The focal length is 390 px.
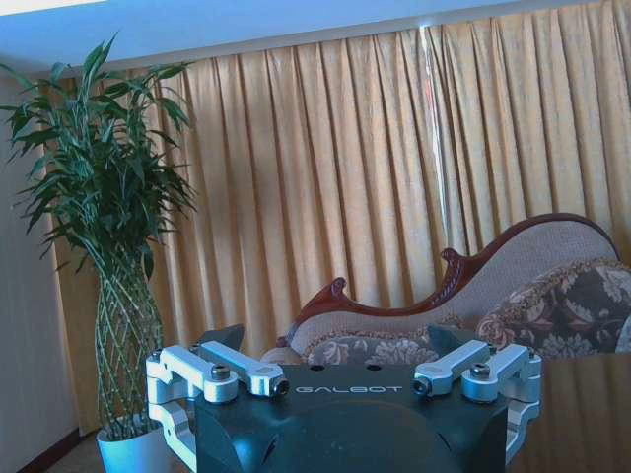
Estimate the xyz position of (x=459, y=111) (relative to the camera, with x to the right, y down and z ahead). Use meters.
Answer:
(0.913, -0.828, 2.469)

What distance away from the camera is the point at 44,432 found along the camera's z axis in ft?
7.44

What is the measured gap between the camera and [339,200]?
2.48 m

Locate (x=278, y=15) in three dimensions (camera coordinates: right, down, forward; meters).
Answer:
(-0.198, -1.175, 2.005)

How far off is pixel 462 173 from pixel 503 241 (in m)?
0.70

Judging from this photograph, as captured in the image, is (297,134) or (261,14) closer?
(261,14)

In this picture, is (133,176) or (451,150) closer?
(133,176)

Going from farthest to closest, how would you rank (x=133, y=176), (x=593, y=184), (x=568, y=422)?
(x=593, y=184) → (x=133, y=176) → (x=568, y=422)

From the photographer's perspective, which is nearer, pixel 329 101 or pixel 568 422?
pixel 568 422

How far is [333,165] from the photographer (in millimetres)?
2476

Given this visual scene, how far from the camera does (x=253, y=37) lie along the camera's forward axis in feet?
7.22

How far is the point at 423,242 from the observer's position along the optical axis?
243.0 centimetres

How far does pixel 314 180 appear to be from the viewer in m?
2.49

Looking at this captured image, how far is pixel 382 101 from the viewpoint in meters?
2.46

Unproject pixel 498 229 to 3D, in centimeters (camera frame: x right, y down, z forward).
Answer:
(115.1, -7.9, 245.4)

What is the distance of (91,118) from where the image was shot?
1.81m

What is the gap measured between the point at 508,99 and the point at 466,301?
143.3cm

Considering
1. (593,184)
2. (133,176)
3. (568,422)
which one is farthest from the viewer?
(593,184)

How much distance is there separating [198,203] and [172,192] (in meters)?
0.36

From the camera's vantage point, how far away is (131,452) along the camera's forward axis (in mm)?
1695

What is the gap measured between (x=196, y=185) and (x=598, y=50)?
2.70m

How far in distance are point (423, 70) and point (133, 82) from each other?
5.560ft

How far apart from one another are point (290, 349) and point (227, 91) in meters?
1.68
